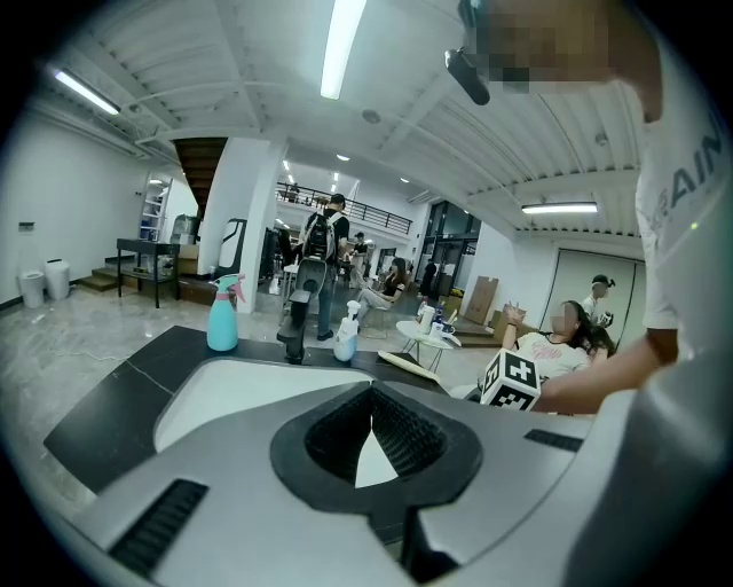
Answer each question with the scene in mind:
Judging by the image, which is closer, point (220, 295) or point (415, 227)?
point (220, 295)

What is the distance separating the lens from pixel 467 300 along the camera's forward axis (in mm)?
4642

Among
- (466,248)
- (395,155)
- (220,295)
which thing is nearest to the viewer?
(220,295)

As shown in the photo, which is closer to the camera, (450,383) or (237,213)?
(450,383)

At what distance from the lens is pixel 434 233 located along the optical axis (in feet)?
17.200

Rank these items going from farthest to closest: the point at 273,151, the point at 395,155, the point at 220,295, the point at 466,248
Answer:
the point at 466,248 > the point at 395,155 > the point at 273,151 > the point at 220,295

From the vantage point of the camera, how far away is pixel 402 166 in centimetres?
229.5

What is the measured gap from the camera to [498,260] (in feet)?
12.884

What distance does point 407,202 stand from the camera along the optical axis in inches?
196.51

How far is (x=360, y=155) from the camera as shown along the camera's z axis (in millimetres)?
2109

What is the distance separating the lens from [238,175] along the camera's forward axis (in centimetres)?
208.7

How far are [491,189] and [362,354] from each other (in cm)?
345.7

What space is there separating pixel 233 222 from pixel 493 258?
229.84 inches

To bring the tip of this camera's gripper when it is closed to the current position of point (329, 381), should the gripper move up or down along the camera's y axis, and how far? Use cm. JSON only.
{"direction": "down", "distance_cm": 15.3}

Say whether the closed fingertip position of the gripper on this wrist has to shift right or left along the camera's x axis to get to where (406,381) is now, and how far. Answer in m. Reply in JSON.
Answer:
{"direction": "right", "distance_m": 0.095}

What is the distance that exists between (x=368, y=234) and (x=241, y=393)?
5201mm

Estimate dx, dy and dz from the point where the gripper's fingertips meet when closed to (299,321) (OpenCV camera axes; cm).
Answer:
(-17.7, 0.7, 29.0)

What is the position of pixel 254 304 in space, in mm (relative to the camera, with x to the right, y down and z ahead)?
(-1728, 117, 2343)

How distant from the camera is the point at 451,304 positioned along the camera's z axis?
4940mm

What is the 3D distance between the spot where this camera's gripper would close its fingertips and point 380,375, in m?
0.391

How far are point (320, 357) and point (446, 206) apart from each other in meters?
5.953

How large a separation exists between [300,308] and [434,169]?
317.1cm

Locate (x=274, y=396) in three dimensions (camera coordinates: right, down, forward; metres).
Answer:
(-0.194, 0.204, 0.301)

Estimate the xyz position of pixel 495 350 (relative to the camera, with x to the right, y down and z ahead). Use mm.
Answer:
(2679, 1142, 3135)

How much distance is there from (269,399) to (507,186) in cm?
355.9

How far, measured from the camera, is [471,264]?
15.573ft

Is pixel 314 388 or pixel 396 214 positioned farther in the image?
pixel 396 214
